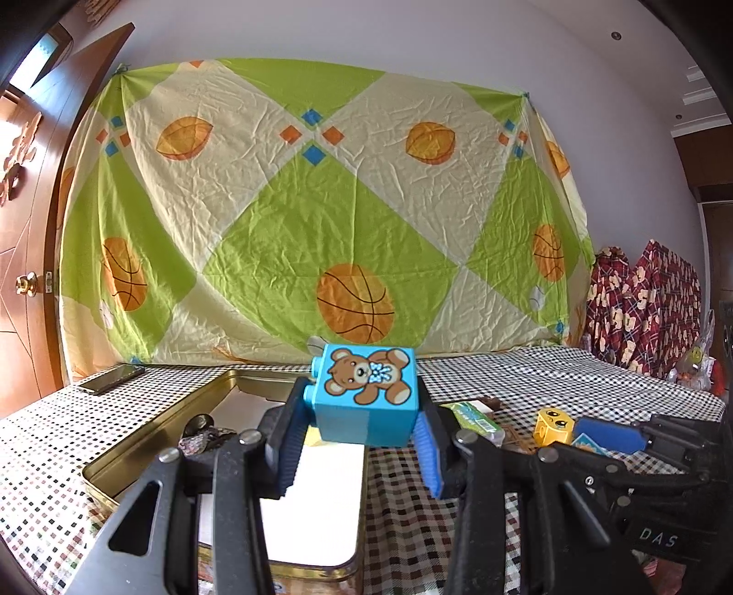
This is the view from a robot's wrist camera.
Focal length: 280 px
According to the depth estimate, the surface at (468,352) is 61.3 centimeters from the camera.
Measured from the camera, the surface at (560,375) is 43.7 centimeters away.
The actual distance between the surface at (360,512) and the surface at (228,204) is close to 54.1 centimeters.
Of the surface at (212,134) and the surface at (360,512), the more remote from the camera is the surface at (212,134).
